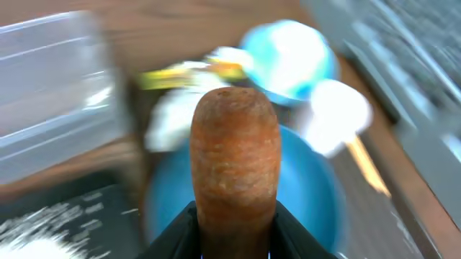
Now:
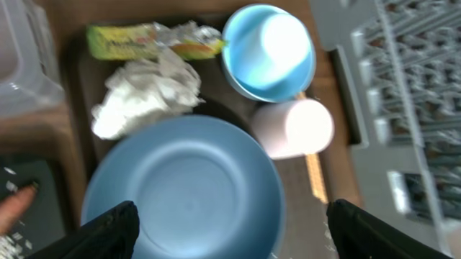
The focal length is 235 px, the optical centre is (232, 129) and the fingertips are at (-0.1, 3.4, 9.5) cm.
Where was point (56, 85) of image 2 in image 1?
[121, 119]
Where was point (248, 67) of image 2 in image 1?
[272, 77]
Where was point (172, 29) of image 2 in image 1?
[202, 61]
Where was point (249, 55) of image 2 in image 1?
[270, 65]
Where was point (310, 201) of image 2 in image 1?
[368, 191]
